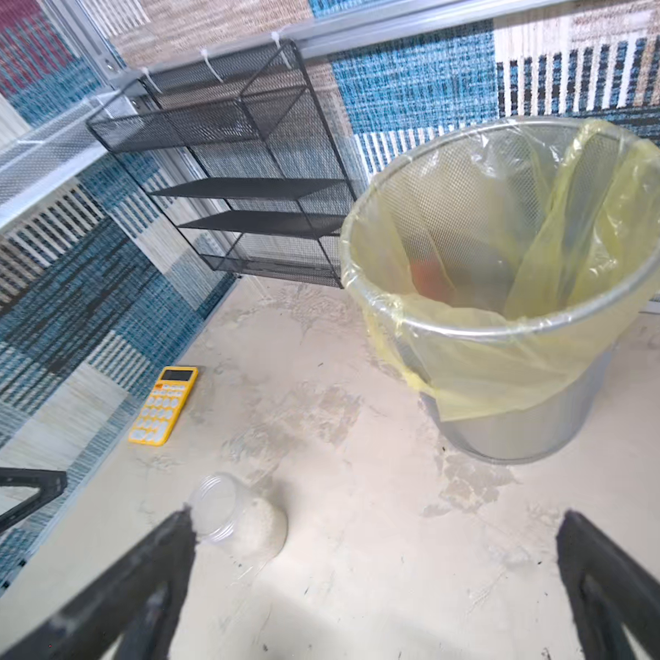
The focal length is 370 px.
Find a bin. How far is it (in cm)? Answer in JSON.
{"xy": [512, 239], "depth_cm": 44.2}
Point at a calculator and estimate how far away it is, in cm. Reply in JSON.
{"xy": [157, 418], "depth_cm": 66.4}
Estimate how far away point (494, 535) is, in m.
0.418
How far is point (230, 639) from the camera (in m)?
0.432
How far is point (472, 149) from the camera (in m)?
0.399
